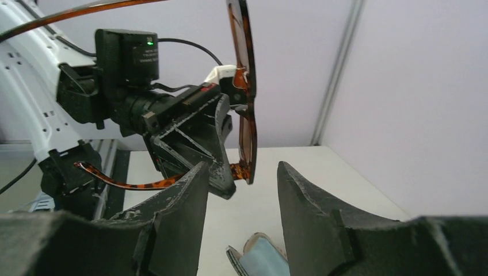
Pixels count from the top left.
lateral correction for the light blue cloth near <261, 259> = right
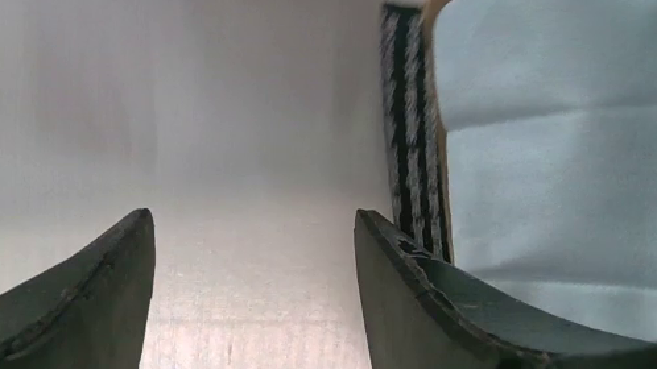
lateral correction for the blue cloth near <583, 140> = right
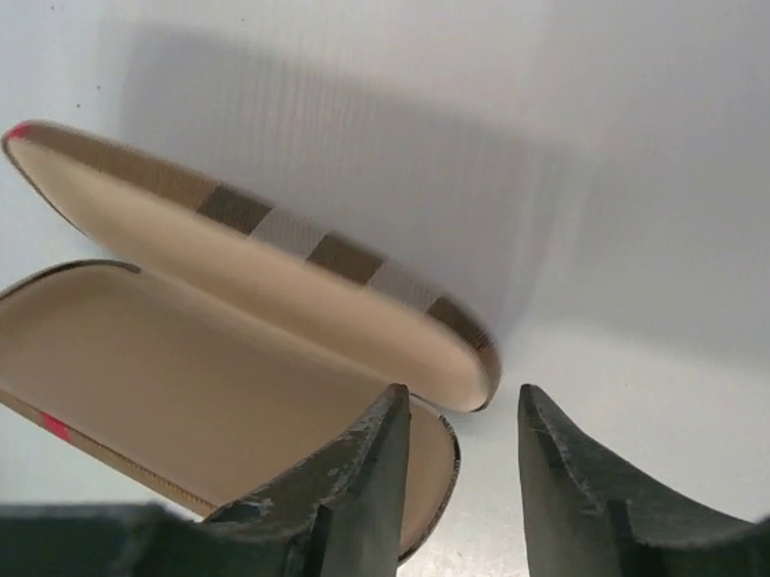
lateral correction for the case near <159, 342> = left
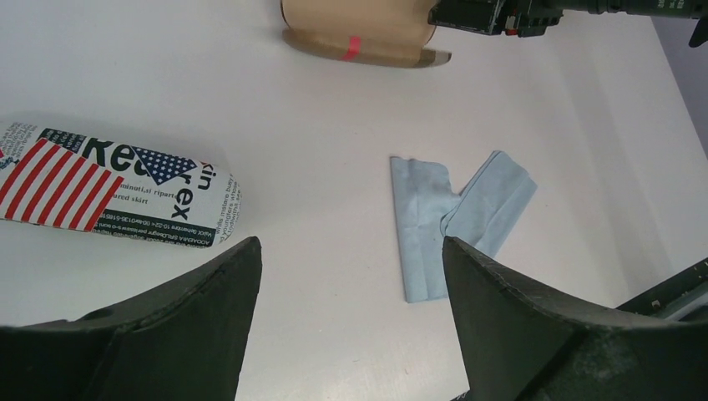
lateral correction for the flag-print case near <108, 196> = left
